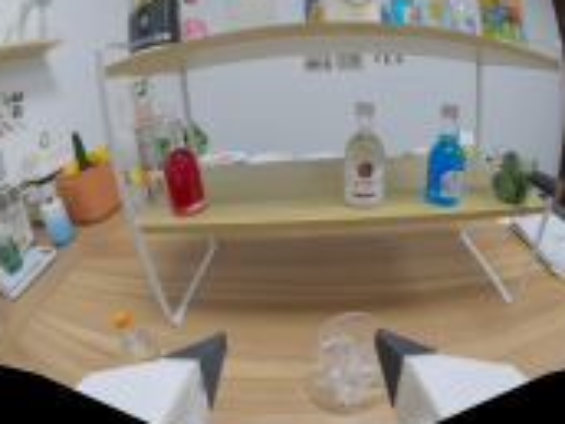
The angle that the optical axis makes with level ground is 26 deg.
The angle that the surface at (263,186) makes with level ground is 0 deg.
